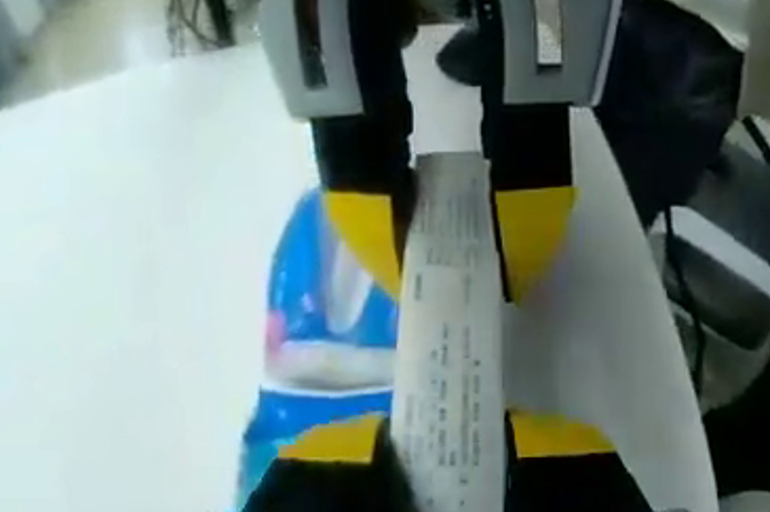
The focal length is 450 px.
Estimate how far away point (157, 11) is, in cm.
203.8
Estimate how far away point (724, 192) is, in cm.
80.8
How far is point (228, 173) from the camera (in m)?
0.330
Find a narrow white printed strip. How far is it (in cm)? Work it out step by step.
Location: (446, 369)
Edges: (399, 345), (501, 345)
Size in pixels = 501 - 399 = 102 px
True size ≈ 2.7 cm
Distance from the camera = focal length · true size / size in pixels = 450 · 2.7 / 102 = 11.9 cm
